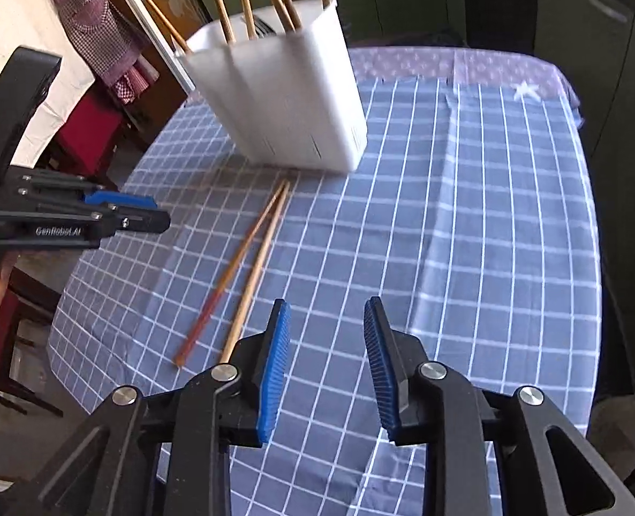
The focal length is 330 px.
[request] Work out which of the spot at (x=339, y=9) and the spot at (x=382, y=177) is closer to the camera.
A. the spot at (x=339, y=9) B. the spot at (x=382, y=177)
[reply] B. the spot at (x=382, y=177)
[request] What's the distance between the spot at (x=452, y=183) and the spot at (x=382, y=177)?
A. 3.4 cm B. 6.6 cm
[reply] B. 6.6 cm
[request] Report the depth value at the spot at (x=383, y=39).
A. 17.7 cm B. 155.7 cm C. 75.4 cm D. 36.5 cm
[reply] B. 155.7 cm
